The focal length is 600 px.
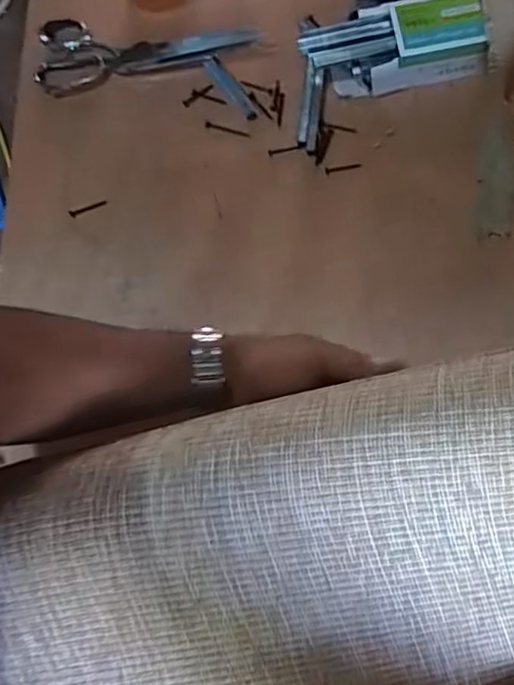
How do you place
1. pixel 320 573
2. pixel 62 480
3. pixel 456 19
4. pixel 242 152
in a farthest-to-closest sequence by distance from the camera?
1. pixel 242 152
2. pixel 456 19
3. pixel 62 480
4. pixel 320 573

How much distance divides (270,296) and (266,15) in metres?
0.322

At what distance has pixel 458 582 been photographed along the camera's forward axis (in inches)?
14.19

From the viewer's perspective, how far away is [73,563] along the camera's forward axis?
39.7 centimetres

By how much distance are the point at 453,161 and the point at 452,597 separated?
0.391 meters

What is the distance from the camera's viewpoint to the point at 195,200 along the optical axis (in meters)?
0.614

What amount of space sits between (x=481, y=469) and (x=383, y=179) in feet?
1.115

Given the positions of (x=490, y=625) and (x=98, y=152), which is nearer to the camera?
(x=490, y=625)

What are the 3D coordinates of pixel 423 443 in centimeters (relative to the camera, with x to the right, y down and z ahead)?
(9.7, 5.7, 34.1)

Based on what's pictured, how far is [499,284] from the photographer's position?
56.2 cm

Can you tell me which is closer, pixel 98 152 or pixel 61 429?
pixel 61 429

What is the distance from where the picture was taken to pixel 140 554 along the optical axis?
0.386 metres

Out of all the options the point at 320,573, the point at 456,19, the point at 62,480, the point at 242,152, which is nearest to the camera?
the point at 320,573

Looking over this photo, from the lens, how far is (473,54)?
1.744 feet

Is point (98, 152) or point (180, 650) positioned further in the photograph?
point (98, 152)

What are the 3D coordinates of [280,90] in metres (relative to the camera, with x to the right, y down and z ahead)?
(0.026, -0.258, 0.604)

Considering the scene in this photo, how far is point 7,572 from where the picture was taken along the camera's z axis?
41.5cm

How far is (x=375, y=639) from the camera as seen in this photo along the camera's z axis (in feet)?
1.225

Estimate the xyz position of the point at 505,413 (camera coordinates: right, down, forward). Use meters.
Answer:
(0.143, 0.040, 0.328)

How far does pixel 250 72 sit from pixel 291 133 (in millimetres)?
85

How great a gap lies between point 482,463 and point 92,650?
10.30 inches

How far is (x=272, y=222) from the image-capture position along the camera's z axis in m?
0.608

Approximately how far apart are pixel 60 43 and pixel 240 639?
598mm
